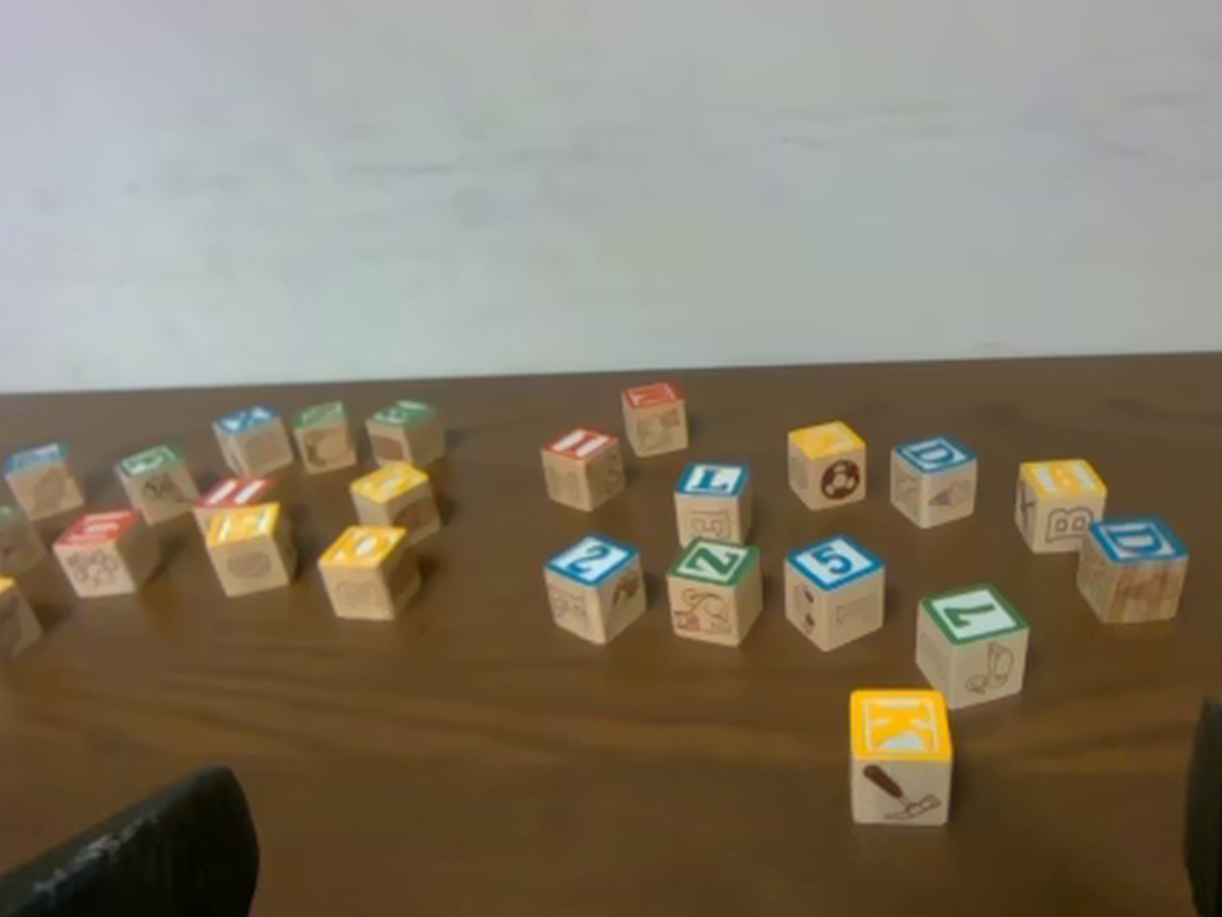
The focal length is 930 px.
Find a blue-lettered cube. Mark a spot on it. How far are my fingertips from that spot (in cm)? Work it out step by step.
Where the fingertips would meet: pixel (702, 849), depth: about 9.5 cm
Blue-lettered cube: pixel (1134, 558), depth: about 35.8 cm
Ahead = object depth - fingertip depth = 35.8 - 9.5 = 26.3 cm
Right of the fingertips: about 16.7 cm
Down from the fingertips: about -1.6 cm
Straight-line distance = sqrt(ahead^2 + right^2 + down^2) = sqrt(26.3^2 + 16.7^2 + (-1.6)^2) = 31.2 cm
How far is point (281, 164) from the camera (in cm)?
58.3
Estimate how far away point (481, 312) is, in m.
0.62
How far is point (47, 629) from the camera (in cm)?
42.8
